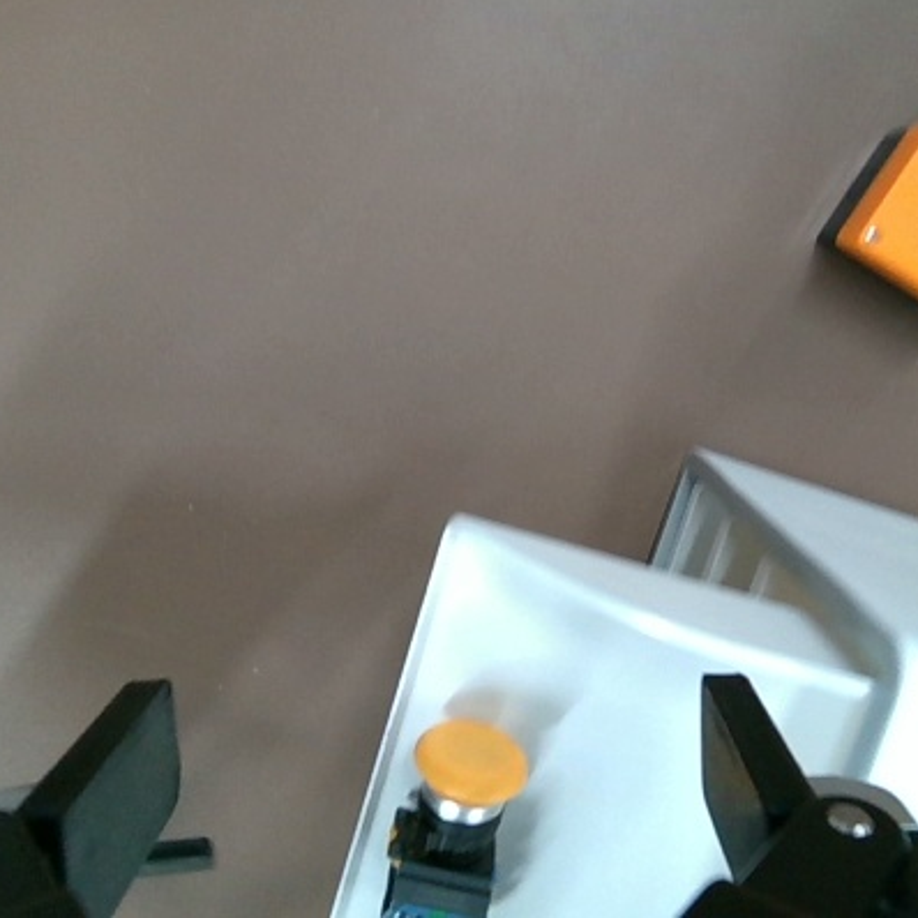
**Question:** I'd like to know the width of the button located at x=469, y=762. A rough figure will do.
**Answer:** Roughly 35 mm.

